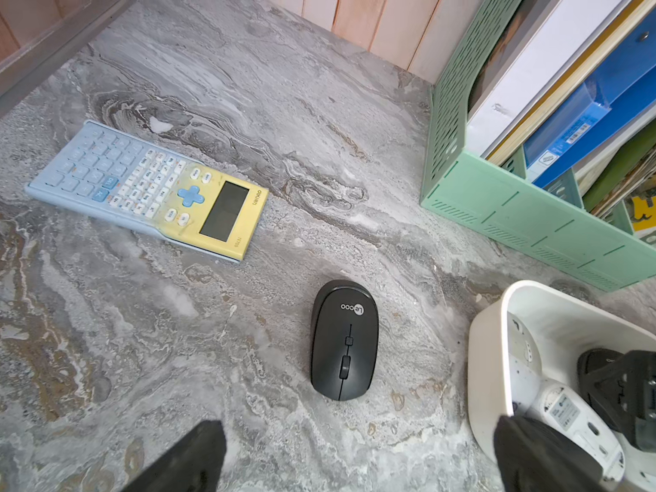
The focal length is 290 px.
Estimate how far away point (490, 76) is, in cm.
30.7
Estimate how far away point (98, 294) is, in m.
0.215
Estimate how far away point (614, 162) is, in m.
0.334
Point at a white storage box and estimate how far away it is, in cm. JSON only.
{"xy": [568, 327], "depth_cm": 32.7}
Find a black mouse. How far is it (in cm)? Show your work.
Location: (345, 310)
Edge pixels: (312, 340), (377, 340)
Size in pixels = 377 - 312 = 65 px
Physical size ≈ 5.4 cm
Distance from the camera = focal length × physical size / size in pixels = 290 × 5.4 / 65 = 24.1 cm
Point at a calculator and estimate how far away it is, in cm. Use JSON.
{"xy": [115, 178], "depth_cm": 23.8}
